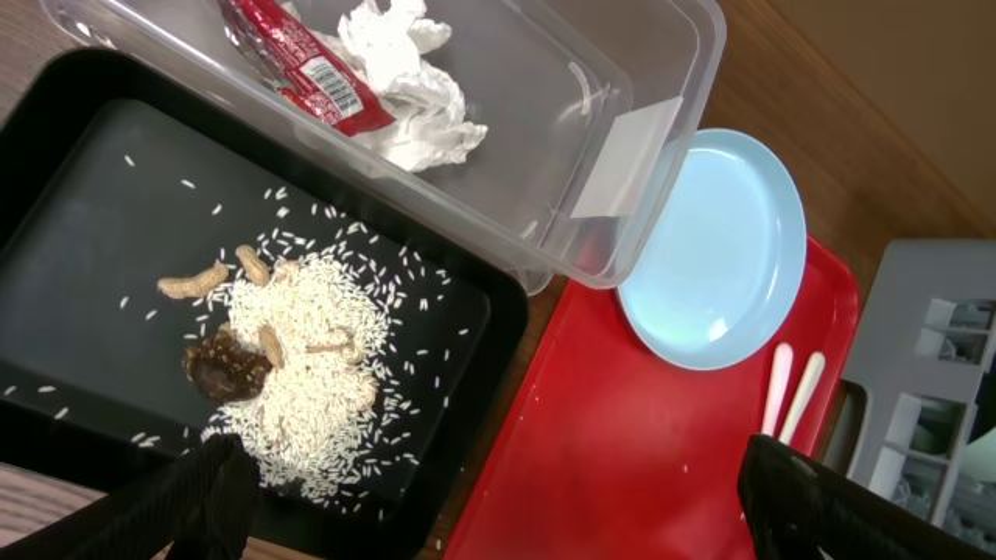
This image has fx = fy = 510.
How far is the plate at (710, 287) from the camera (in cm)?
43.0
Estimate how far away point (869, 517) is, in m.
0.063
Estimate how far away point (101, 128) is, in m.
0.260
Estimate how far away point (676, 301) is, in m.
0.406
